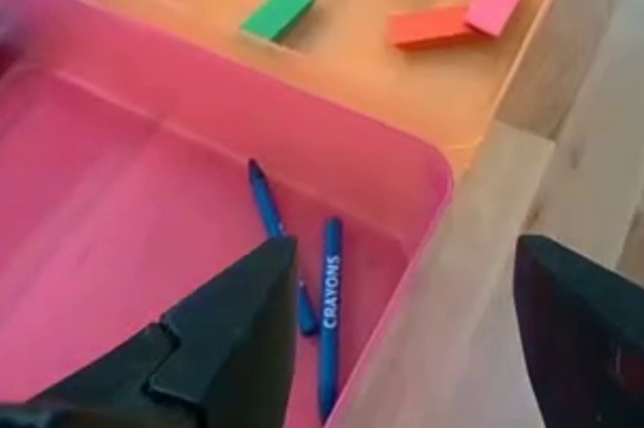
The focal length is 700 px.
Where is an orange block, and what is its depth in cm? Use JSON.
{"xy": [433, 26], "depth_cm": 36.5}
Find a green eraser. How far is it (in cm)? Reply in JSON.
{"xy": [287, 5], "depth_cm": 37.4}
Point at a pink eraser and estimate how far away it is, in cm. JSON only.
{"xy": [495, 3], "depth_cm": 36.9}
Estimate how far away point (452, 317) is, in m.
0.290
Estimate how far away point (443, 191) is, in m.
0.253
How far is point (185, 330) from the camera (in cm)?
7.3
